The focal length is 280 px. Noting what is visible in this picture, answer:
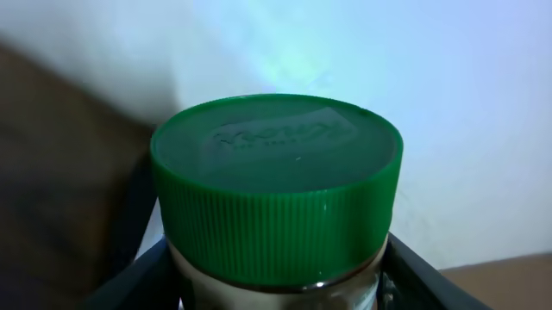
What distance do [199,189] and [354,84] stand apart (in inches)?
8.57

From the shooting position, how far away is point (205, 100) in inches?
9.83

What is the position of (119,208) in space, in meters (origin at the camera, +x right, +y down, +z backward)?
(-0.118, 0.042, -0.212)

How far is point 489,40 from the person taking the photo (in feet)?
0.76

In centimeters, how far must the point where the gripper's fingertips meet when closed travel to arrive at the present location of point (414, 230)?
47.1

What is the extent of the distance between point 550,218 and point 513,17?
466mm

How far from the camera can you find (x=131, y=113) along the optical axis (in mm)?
254

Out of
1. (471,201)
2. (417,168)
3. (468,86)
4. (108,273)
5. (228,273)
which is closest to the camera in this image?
(228,273)

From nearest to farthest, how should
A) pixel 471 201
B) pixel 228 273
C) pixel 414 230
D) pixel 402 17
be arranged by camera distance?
pixel 228 273 → pixel 402 17 → pixel 471 201 → pixel 414 230

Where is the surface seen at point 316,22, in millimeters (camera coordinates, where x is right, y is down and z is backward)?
(32, -98, -208)

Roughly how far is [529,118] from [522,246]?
439mm

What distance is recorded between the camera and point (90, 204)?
0.647ft

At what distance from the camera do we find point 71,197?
189 mm

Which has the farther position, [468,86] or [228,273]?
[468,86]

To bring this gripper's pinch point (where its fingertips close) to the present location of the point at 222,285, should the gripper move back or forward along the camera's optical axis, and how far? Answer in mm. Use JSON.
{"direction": "back", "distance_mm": 25}

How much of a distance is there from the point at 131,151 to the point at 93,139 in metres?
0.03

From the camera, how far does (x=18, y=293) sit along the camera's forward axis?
0.498 ft

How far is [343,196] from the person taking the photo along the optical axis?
62 mm

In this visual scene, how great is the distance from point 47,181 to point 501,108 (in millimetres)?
405

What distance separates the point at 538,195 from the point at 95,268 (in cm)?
58.4

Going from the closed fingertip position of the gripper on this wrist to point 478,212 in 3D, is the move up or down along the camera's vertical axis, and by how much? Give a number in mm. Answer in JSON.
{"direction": "down", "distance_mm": 61}

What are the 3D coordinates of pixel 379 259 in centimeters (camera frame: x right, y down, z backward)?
(3.1, 3.1, -8.1)

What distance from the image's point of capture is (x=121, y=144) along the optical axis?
0.24 meters

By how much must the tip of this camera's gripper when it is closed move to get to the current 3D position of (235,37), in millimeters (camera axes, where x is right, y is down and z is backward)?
(-28, -123, -116)

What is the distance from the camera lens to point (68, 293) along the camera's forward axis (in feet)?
0.56

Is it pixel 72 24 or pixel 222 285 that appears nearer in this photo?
pixel 222 285

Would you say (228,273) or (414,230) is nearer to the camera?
(228,273)
